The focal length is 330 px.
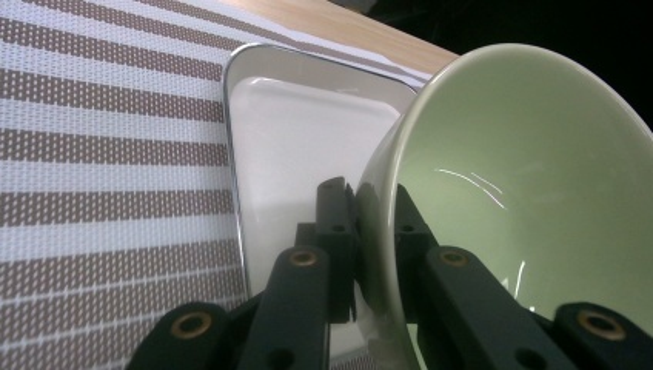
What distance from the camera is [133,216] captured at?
0.414ft

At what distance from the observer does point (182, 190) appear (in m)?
0.140

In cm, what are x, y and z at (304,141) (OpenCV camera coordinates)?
(-1.2, -2.4, 18.4)

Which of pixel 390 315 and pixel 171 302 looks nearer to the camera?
pixel 390 315

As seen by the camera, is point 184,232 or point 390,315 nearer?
point 390,315

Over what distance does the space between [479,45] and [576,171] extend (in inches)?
49.17

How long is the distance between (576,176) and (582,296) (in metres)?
0.048

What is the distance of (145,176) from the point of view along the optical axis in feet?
0.438

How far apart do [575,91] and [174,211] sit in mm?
150

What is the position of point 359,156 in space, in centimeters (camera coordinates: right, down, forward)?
(2.1, -1.7, 20.7)

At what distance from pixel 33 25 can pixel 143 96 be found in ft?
0.146

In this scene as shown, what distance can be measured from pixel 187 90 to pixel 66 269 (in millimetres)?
88

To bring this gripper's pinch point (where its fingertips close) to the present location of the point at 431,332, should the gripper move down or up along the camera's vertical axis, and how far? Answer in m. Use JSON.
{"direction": "down", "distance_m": 0.022}

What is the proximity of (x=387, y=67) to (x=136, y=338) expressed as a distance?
0.815ft

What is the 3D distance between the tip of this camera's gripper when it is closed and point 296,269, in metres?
0.049

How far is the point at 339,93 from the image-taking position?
21.4cm

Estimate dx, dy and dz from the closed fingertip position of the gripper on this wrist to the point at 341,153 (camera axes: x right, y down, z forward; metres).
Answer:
(-0.001, -0.025, 0.086)

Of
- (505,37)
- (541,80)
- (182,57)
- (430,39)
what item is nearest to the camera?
(541,80)

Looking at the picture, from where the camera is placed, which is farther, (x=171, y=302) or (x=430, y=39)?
(x=430, y=39)

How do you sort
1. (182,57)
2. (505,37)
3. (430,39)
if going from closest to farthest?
1. (182,57)
2. (505,37)
3. (430,39)

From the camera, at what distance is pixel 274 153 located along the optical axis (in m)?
0.170

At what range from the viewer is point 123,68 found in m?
0.142

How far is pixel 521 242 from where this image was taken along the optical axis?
0.149 m

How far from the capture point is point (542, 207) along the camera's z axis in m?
0.141

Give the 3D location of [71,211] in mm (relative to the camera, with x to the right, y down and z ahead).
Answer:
(-89, 10, 116)

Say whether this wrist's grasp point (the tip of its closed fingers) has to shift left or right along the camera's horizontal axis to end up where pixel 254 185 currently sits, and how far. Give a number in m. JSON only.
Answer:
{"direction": "left", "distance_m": 0.044}

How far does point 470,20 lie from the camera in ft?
3.837
